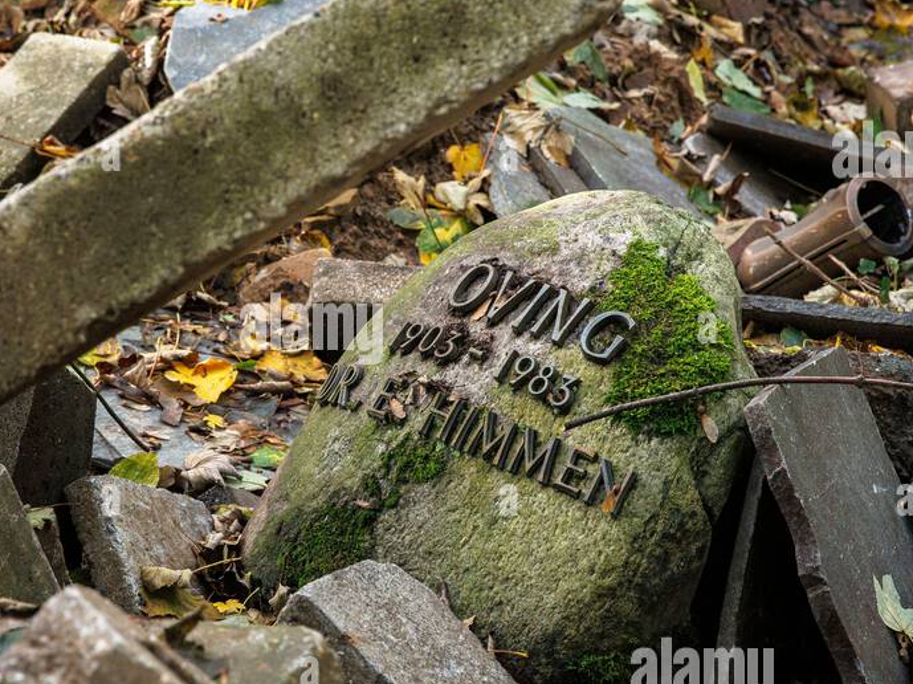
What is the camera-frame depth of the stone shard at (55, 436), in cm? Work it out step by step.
Opposite edges: (72, 367), (43, 506)
Actual size across the view ~ 40.8 cm
Size in the image = sqrt((72 - 43)**2 + (506 - 367)**2) = 142 px
Focal length ~ 1490 px
Depth = focal length * actual size / size in the image = 1490 * 40.8 / 142 = 428.1 cm
